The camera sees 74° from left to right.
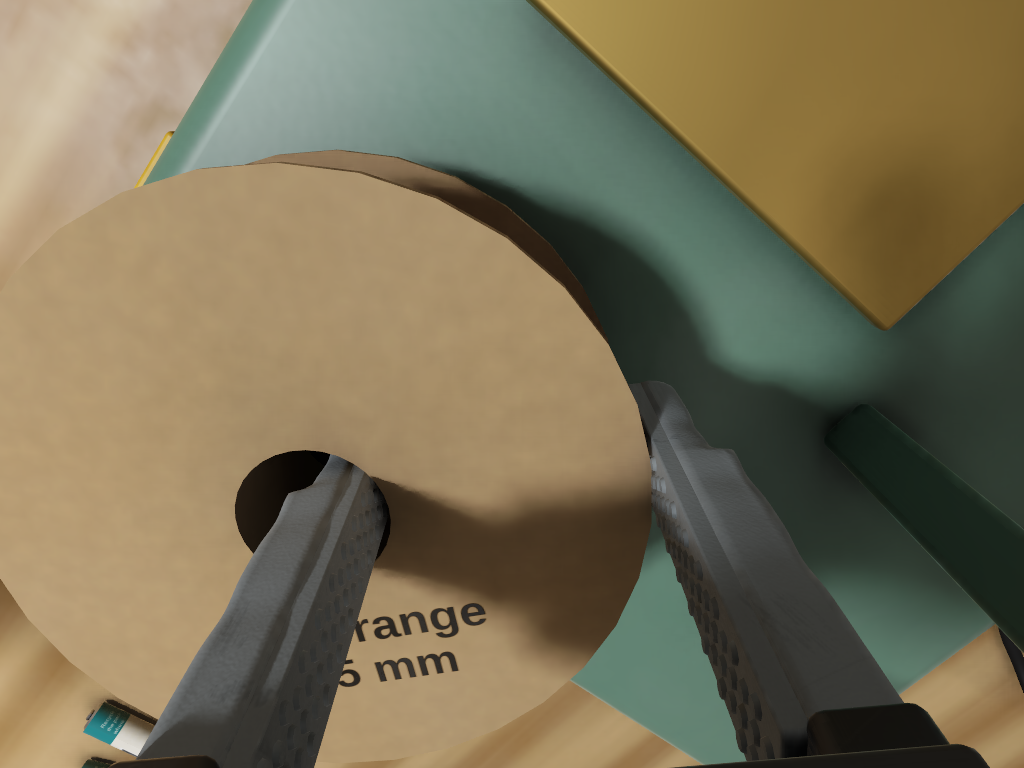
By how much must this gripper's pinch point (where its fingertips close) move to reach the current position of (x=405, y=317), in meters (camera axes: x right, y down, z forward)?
(-0.019, -0.023, -0.044)

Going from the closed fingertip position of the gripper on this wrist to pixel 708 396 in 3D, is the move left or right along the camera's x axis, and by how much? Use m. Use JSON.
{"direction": "right", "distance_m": 0.061}

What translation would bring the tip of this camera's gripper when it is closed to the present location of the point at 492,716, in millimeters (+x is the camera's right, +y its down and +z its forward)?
(-5, 68, -8)

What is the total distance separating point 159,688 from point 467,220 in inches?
5.09

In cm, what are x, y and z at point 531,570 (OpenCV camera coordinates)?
(0.4, 4.0, 14.4)

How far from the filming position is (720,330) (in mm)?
200

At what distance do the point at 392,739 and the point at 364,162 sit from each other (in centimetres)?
13.6

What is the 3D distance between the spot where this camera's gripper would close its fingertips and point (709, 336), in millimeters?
72

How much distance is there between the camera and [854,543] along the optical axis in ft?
0.752

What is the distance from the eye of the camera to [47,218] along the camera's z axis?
24.6 cm

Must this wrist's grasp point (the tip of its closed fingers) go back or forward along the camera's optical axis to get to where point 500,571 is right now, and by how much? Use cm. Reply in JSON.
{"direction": "back", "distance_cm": 2.3}

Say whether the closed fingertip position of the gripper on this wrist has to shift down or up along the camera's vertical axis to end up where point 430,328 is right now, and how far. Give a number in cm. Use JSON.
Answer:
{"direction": "up", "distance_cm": 2.1}

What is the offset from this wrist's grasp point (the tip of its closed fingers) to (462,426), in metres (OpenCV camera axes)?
(-0.010, -0.002, -0.036)

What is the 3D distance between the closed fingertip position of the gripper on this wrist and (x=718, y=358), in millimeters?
74

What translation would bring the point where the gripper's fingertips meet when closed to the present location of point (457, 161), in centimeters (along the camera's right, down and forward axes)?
(-1.5, -7.1, 1.4)

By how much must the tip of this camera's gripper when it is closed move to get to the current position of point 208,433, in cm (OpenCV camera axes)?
(-5.9, -0.1, -3.6)

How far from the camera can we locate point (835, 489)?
0.221 m

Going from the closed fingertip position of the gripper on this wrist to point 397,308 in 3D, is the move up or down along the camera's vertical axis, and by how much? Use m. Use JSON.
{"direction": "up", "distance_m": 0.024}

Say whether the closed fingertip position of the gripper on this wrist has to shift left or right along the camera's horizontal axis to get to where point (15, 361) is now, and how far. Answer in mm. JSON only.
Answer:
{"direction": "left", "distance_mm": 93}

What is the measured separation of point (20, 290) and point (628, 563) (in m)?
0.128
